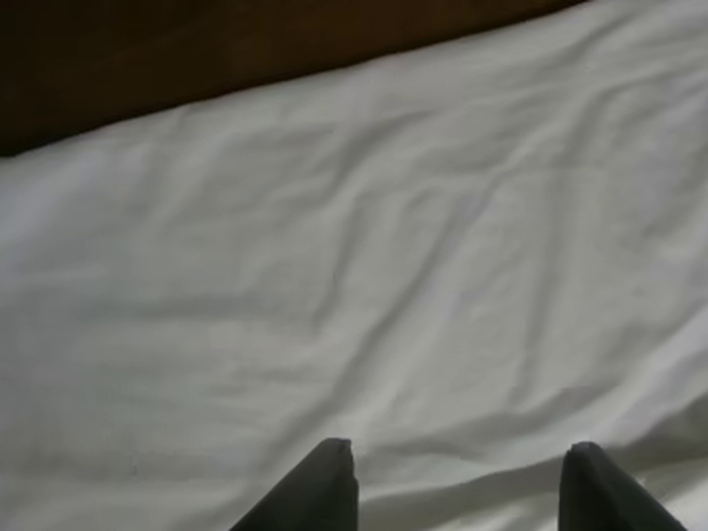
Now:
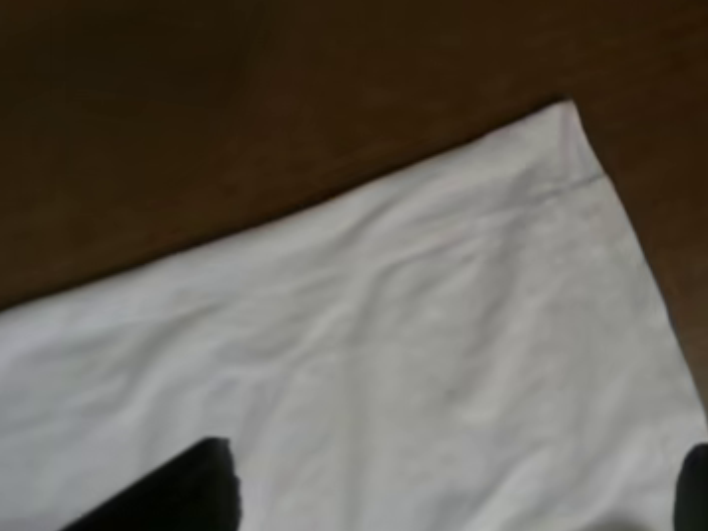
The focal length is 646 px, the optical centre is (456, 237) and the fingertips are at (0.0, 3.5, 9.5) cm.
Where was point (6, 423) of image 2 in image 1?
[215, 207]
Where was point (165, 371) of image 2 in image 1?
[370, 173]
